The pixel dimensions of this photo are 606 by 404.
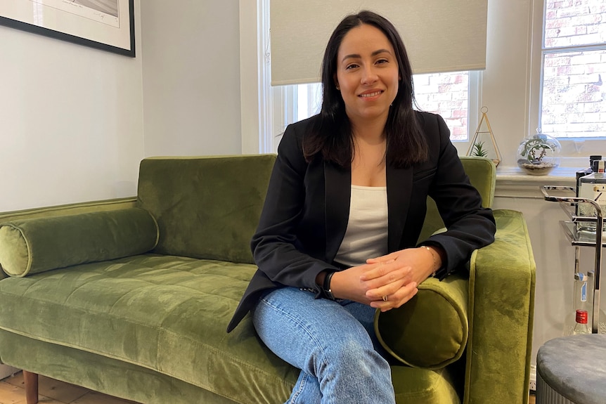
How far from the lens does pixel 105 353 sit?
1.31 metres

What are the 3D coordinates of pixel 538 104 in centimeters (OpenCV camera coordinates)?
(96, -40, 181)

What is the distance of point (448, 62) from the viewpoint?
1842 mm

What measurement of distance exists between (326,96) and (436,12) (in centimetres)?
95

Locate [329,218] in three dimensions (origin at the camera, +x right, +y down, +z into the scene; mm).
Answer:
(66, 41, 1119)

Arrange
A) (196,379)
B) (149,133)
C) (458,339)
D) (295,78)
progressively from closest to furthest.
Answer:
(458,339) → (196,379) → (295,78) → (149,133)

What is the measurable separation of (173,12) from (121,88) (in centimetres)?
52

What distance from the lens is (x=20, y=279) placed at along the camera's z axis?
1555 mm

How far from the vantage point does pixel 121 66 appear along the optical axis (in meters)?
2.53

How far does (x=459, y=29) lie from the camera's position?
1815mm

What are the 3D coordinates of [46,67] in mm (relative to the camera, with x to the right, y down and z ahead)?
(-1221, -643, 2119)

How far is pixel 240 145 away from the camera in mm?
2395

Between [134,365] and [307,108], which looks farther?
[307,108]

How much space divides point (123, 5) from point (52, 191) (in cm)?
112

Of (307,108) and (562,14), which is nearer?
(562,14)

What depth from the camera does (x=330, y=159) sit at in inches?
44.6

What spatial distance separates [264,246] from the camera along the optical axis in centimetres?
110

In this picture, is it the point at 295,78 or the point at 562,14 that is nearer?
the point at 562,14

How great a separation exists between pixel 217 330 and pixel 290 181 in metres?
0.43

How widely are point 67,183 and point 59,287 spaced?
930 mm

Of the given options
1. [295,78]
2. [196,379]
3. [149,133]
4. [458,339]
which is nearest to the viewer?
[458,339]

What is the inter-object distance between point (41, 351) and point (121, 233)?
1.78 feet

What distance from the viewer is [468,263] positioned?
1051mm
